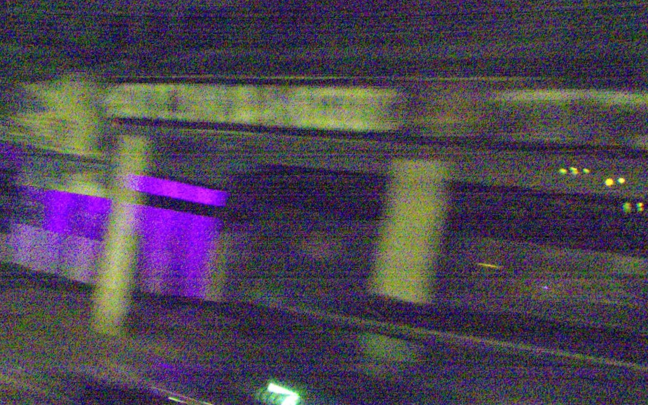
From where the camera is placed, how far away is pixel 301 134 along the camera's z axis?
6.47m

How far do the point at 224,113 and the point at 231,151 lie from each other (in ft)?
16.2

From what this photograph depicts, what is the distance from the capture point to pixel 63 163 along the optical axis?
11207 millimetres

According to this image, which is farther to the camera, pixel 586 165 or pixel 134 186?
pixel 134 186

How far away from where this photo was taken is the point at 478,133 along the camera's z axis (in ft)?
18.4

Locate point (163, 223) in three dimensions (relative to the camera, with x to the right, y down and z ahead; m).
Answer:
(-3.12, 0.38, 11.07)

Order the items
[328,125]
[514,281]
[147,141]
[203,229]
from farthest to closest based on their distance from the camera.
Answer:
[203,229] > [147,141] > [514,281] > [328,125]

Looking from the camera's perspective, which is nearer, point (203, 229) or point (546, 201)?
point (546, 201)

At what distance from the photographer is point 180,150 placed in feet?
31.3

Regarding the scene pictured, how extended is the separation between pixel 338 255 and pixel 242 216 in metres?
3.30

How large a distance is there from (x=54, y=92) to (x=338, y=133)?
6114 mm

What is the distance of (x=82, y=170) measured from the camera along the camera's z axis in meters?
10.9

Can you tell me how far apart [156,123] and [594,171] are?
4937 millimetres

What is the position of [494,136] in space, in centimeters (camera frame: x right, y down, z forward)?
(151, -56, 552)

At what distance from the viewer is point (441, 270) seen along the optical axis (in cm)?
781

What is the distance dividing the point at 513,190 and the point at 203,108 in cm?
393

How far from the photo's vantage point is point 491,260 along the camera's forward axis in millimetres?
7580

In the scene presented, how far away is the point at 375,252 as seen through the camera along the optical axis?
8.20 m

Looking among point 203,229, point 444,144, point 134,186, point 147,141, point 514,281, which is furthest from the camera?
point 203,229

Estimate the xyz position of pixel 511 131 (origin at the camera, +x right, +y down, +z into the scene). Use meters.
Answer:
(1.64, -0.60, 5.48)

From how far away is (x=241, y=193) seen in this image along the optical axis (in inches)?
464

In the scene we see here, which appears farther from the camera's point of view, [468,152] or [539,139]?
[468,152]

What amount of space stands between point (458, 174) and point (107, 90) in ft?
15.6
